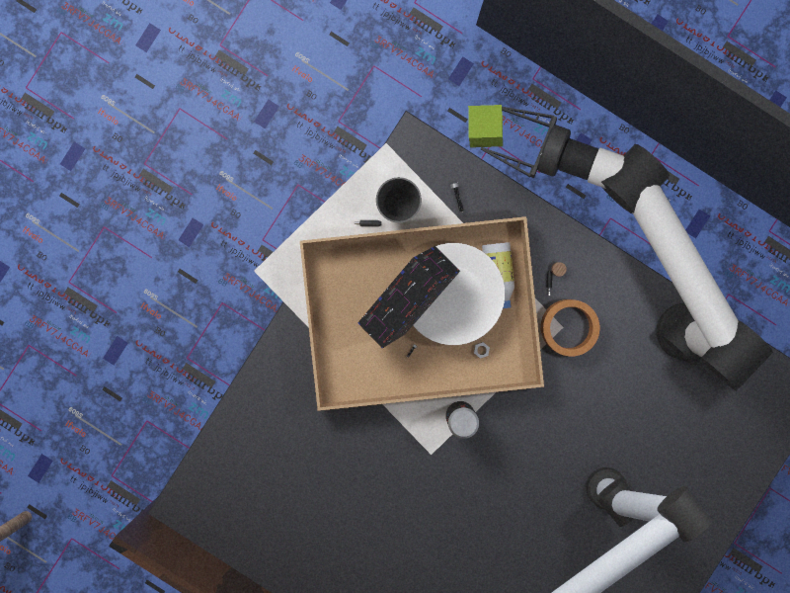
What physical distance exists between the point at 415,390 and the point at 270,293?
77.4 cm

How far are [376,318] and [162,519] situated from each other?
0.555m

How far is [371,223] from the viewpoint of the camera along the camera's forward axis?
8.272ft

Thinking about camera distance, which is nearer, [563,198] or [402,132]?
[402,132]

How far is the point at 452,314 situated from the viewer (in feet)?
8.182

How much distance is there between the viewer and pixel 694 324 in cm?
239.5

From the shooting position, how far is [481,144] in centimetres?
234.7

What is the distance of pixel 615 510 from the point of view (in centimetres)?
233.6

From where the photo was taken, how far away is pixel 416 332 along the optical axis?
2.534 m

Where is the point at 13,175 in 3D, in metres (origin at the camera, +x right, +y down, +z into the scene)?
(-0.875, -0.277, 3.213)

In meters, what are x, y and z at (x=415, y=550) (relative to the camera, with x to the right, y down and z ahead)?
(0.037, 0.462, 2.544)

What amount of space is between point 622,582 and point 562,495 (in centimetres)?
19.2

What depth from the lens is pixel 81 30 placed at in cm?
320.7

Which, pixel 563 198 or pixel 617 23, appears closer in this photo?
pixel 617 23

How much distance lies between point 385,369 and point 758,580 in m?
1.214

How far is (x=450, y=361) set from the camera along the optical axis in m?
2.534
